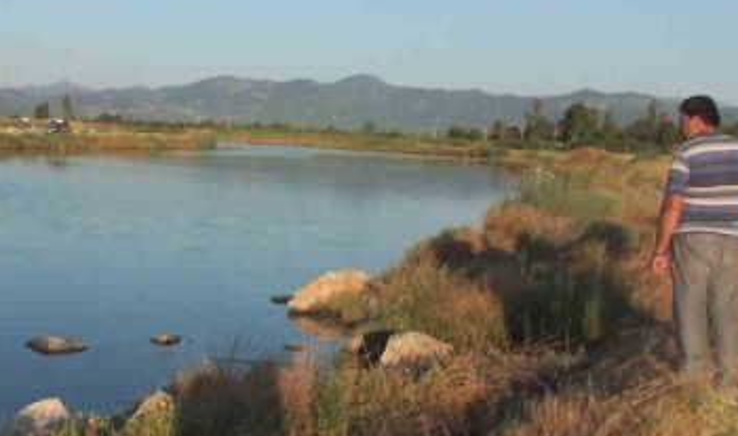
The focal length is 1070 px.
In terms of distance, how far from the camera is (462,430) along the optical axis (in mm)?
7703

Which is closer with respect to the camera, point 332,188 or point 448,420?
point 448,420

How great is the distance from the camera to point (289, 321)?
61.7 ft

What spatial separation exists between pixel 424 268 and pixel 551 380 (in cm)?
880

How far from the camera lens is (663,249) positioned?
779 cm

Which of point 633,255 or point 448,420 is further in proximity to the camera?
point 633,255

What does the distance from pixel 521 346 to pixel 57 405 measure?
5355 millimetres

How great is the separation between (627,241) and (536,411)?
13730mm

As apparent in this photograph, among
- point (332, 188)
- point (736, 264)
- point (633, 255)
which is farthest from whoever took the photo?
point (332, 188)

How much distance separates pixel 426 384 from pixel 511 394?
671mm

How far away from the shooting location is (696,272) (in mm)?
7719

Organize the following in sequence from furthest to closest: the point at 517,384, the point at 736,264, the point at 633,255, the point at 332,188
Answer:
the point at 332,188, the point at 633,255, the point at 517,384, the point at 736,264

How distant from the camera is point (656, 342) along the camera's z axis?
10.2 m

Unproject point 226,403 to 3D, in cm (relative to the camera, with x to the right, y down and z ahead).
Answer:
(-109, 143, 812)

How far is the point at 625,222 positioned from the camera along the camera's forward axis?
76.6ft

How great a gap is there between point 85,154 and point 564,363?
66.5 metres

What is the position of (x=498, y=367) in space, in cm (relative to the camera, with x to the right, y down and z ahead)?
(116, 136, 987)

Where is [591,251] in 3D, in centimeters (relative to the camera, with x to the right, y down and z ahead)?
(341, 54, 1716)

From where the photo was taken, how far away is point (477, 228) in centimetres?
2525

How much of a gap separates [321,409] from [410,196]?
41.7 m

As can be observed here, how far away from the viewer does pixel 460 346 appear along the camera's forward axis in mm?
13503

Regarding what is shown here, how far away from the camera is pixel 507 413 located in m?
7.50

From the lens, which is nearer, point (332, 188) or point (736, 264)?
point (736, 264)
